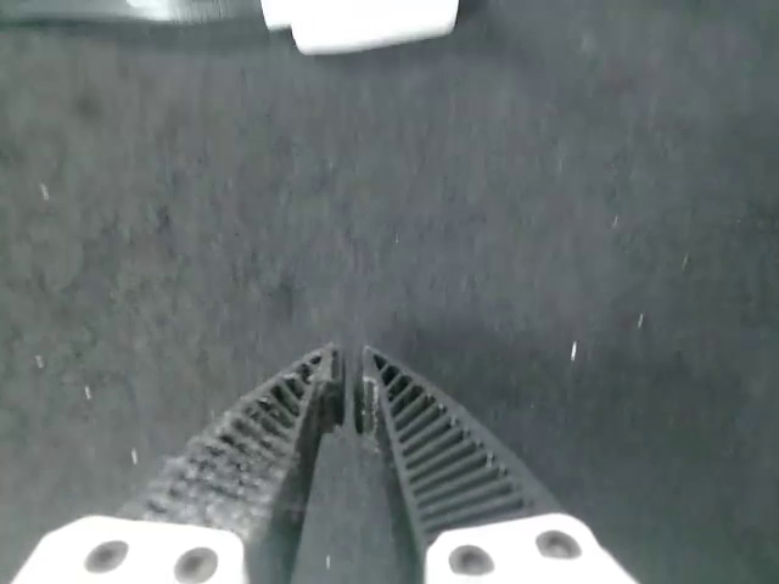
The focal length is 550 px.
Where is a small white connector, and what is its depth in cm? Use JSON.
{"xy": [325, 27], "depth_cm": 15.8}
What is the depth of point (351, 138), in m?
0.159
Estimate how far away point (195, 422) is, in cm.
14.7
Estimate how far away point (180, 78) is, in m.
0.166
